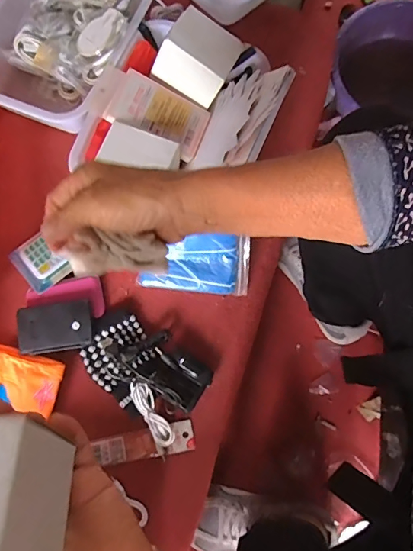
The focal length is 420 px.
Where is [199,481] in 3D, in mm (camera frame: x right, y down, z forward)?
(-9, 259, 529)

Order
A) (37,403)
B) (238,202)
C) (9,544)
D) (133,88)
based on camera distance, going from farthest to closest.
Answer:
(133,88)
(37,403)
(238,202)
(9,544)

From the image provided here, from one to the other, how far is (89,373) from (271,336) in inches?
13.11

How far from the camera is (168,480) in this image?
520mm

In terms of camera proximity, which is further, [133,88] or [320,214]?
[133,88]

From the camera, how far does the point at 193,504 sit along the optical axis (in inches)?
20.42

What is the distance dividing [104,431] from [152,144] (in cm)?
37.7

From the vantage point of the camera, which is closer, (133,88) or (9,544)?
(9,544)

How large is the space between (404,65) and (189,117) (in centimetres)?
54.9

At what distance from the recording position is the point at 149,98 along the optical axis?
0.582 metres

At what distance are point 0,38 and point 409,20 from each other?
741mm

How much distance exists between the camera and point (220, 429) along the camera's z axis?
0.560m

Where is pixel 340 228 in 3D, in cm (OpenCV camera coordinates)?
(9.8, -3.4, 31.3)

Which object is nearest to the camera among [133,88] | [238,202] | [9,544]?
[9,544]

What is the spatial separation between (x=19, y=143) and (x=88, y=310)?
0.938 ft

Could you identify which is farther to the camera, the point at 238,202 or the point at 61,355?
the point at 61,355

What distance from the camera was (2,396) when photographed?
0.535 metres

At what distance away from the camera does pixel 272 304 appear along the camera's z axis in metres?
0.749

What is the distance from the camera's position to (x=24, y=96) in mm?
635

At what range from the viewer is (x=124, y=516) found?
257 millimetres

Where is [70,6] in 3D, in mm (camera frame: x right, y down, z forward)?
(-213, -421, 657)

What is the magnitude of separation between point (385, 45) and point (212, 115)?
0.496 m

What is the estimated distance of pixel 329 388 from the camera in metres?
0.724
